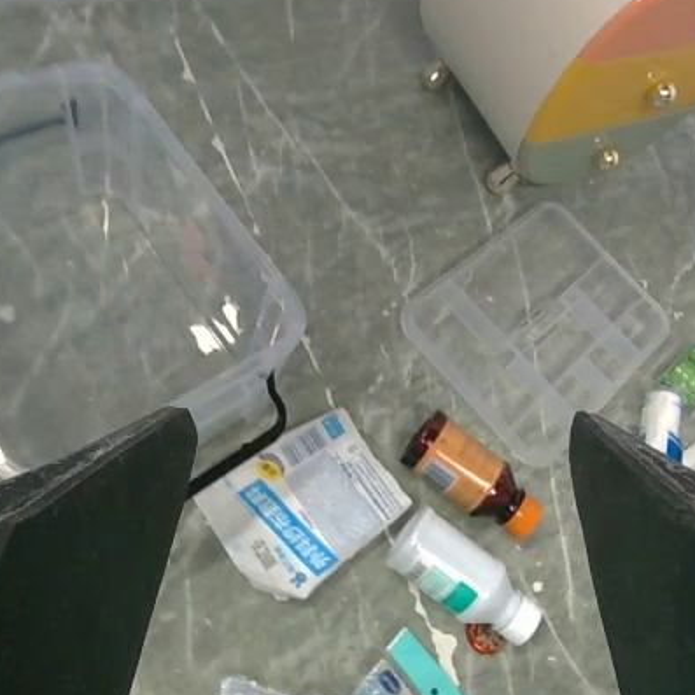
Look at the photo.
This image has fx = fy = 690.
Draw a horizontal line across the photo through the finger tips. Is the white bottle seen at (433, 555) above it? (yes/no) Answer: No.
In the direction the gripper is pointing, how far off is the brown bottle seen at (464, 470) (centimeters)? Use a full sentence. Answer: Along the gripper's pointing direction, the brown bottle seen at (464, 470) lies ahead of the fingertips by 14.4 centimeters.
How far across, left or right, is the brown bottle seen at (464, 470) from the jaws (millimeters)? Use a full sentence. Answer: Lining my fingers up with the brown bottle seen at (464, 470) takes a sideways move of 35 millimeters right.
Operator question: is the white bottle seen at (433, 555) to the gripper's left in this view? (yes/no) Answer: no
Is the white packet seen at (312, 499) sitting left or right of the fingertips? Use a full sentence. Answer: Relative to my fingers, the white packet seen at (312, 499) is on my left.
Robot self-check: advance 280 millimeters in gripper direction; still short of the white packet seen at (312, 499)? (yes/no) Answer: no
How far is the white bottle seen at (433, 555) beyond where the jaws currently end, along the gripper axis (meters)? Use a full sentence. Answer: In the pointing direction, the distance still to close between the jaws and the white bottle seen at (433, 555) is 0.088 meters.
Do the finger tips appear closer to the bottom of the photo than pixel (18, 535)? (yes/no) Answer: No.
